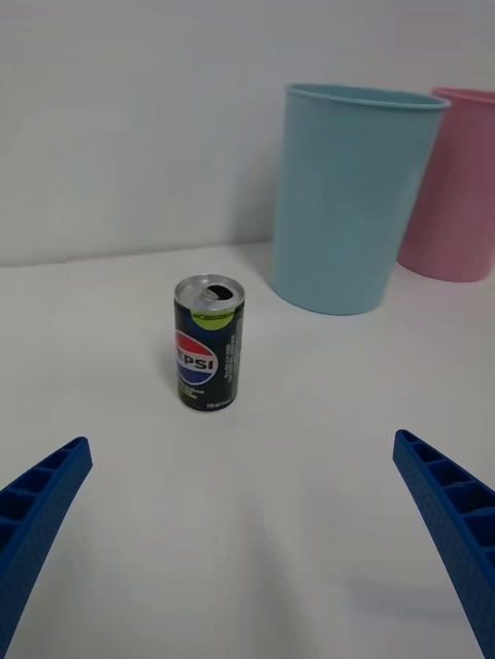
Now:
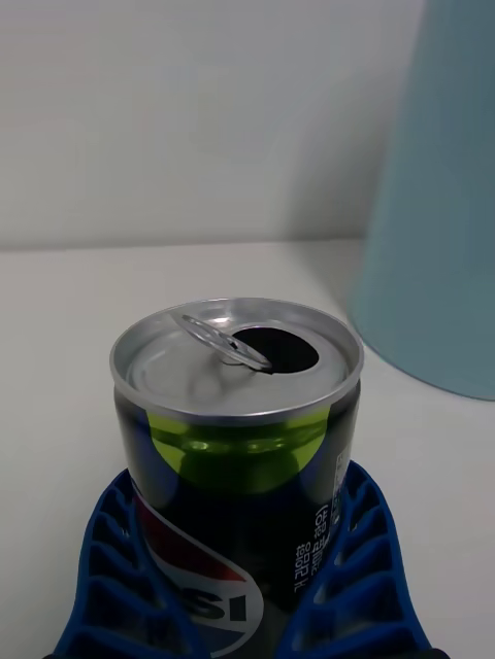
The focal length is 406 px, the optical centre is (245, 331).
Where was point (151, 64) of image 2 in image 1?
[145, 150]
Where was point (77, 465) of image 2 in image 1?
[143, 352]
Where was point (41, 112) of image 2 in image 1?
[82, 180]
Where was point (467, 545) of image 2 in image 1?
[317, 363]
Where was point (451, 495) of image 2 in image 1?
[313, 349]
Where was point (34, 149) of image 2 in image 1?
[77, 200]
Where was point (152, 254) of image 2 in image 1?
[148, 258]
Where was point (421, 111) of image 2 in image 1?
[285, 180]
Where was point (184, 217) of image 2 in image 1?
[166, 234]
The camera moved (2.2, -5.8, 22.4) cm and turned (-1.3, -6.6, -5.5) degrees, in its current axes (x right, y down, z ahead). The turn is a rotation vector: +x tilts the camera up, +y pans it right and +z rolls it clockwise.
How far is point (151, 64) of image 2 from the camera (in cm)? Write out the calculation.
Same point in image 1: (145, 150)
Lens distortion: small
With the camera's turn undone = (145, 150) rotated by (1.3, 6.6, 5.5) degrees = (211, 136)
Disparity in y = 136 - 64 = 72 px
Pixels from centre = 136 - 331 = -195 px
Depth = (focal length * move down - pixels from centre * move ahead) / disparity = (406 * (-5.8) - (-195) * 22.4) / 72 = (-2354.8 - (-4368)) / 72 = 2013.2 / 72 = 28.0 cm
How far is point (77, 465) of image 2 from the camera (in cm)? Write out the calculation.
Same point in image 1: (143, 352)
Lens distortion: small
With the camera's turn undone = (143, 352) rotated by (1.3, 6.6, 5.5) degrees = (190, 335)
Disparity in y = 335 - 465 = -130 px
Pixels from centre = 335 - 331 = 4 px
Depth = (focal length * move down - pixels from centre * move ahead) / disparity = (406 * (-5.8) - 4 * 22.4) / (-130) = (-2354.8 - 89.6) / (-130) = -2444.4 / (-130) = 18.8 cm
